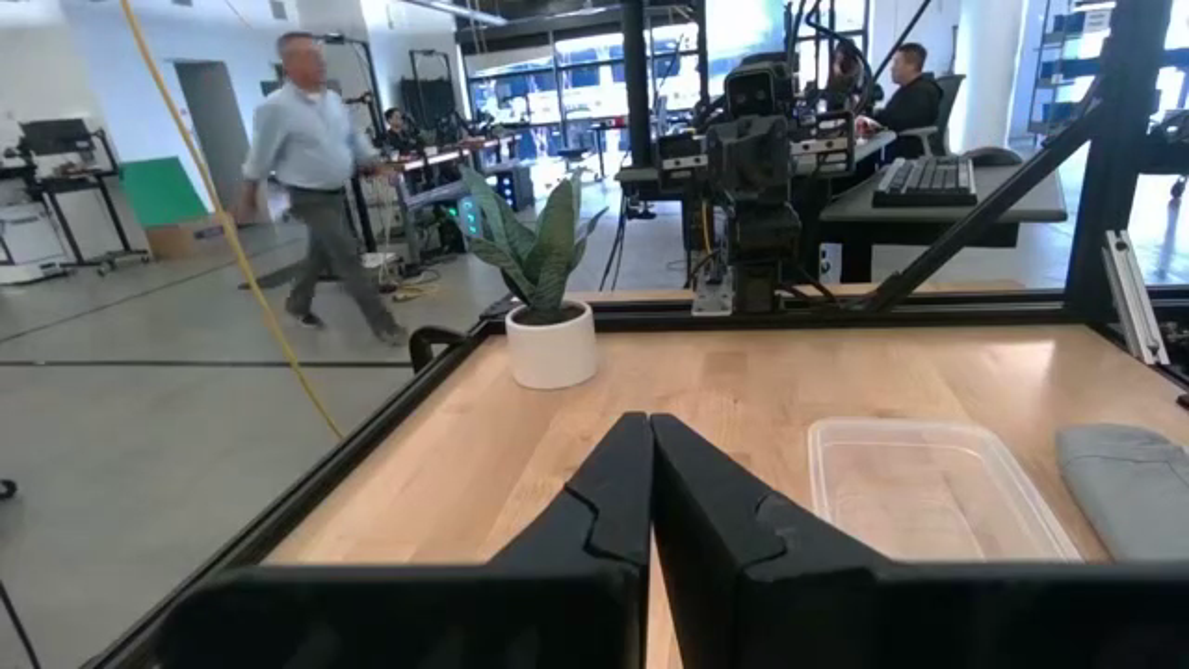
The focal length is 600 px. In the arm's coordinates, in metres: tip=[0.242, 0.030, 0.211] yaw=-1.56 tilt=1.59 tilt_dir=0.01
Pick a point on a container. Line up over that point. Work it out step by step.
Container: at (922, 485)
Spot straight below the gripper: below the image
Offset right in the image ≈ 0.197 m
Offset up in the image ≈ 0.270 m
Image right, in the arm's axes = (cos(yaw), sin(yaw)) = (cos(-1.56), sin(-1.56)) = (0.011, -1.000)
Image up, in the arm's axes = (-sin(yaw), cos(yaw)) = (1.000, 0.011)
Move = offset right × image right + offset up × image up = 0.197 × (0.011, -1.000) + 0.270 × (1.000, 0.011) = (0.272, -0.194) m
Goal = tip + move = (0.242, 0.030) + (0.272, -0.194) = (0.514, -0.164) m
Distance to move = √(0.272² + (-0.194)²) = 0.334 m
Lined up already (within 0.02 m)? 0.334 ≥ 0.02, so no
